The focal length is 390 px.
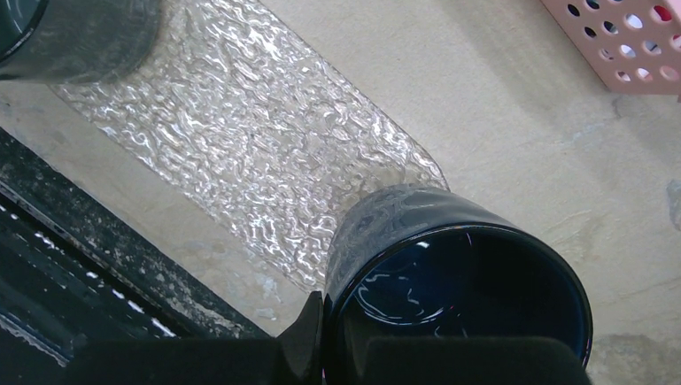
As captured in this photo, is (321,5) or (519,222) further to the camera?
(519,222)

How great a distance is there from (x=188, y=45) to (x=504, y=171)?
0.202 metres

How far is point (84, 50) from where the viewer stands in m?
0.164

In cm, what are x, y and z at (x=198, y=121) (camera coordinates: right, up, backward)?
(-8.4, 4.2, -22.9)

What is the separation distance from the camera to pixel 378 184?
0.778ft

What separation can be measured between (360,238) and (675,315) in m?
0.259

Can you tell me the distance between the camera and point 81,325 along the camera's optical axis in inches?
9.99

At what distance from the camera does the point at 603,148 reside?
0.765ft

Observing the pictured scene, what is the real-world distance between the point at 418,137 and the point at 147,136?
0.534 feet

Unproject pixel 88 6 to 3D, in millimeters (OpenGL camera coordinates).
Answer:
(-98, 72, -150)

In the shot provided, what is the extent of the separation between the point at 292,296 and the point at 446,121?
148mm

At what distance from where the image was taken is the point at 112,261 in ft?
0.842

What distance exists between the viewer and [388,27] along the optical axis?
0.219 metres

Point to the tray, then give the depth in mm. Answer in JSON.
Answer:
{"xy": [251, 135], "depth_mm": 231}

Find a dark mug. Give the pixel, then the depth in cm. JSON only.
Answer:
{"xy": [454, 268], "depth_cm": 19.4}

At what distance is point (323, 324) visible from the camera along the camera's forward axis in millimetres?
112

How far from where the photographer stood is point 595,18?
0.608 ft

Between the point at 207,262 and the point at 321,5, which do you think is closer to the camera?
the point at 321,5

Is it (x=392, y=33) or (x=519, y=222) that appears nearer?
(x=392, y=33)
